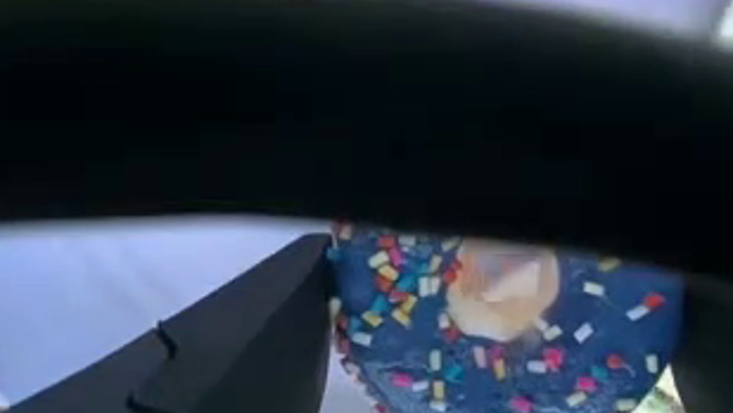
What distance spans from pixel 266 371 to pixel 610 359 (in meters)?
0.044

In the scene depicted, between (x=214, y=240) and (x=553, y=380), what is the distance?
0.081 meters

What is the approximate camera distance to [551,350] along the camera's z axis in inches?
3.80

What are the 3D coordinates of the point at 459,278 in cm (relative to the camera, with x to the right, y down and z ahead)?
(1.2, 0.9, 9.6)

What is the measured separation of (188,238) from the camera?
15.6cm

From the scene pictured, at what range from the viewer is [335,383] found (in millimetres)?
156

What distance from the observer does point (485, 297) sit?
9.6 cm

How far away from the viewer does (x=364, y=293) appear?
9.9 cm

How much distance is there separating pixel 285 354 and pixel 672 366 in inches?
2.00

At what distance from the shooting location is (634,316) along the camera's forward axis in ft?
0.308

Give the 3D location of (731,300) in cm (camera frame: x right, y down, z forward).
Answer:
(4.1, 1.0, 8.3)

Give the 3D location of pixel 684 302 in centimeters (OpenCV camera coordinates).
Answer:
(4.0, 1.2, 9.4)

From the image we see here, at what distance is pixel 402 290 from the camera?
0.321ft

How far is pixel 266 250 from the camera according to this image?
156mm

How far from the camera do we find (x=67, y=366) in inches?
7.09
